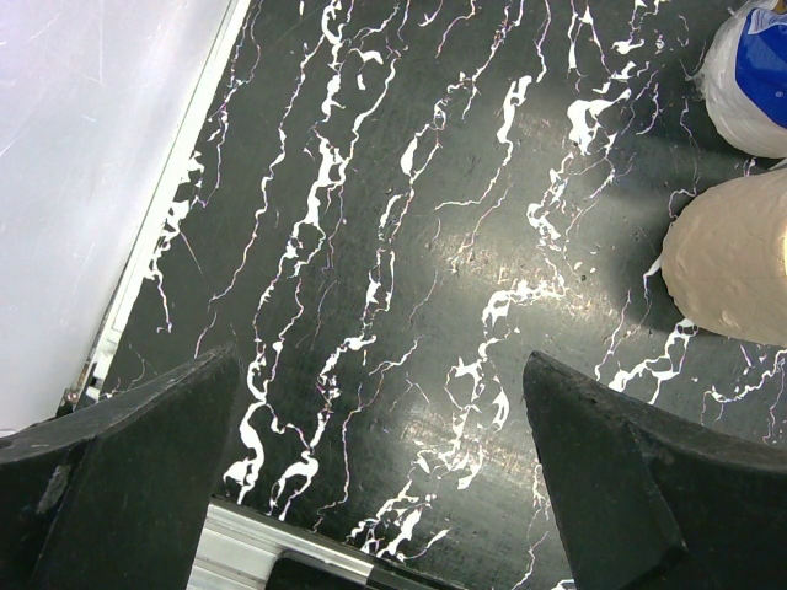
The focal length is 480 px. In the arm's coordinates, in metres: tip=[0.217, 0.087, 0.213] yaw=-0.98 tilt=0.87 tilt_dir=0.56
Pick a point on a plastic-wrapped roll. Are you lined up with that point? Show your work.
Plastic-wrapped roll: at (722, 257)
Where the gripper would land, going straight down: (374, 323)
Error right in the picture ≈ 0.208 m
Error up in the picture ≈ 0.043 m
Picture right, in the arm's axes = (cos(yaw), sin(yaw)) = (cos(-0.98), sin(-0.98)) = (0.557, -0.830)
Picture up, in the arm's axes = (-sin(yaw), cos(yaw)) = (0.830, 0.557)
Move = error right · picture right + error up · picture up = 0.208 · (0.557, -0.830) + 0.043 · (0.830, 0.557) = (0.152, -0.149) m
New position = tip + move = (0.217, 0.087) + (0.152, -0.149) = (0.369, -0.062) m
Length of the move = √(0.152² + (-0.149)²) = 0.213 m
Lined up (within 0.02 m)? 0.213 ≥ 0.02, so no
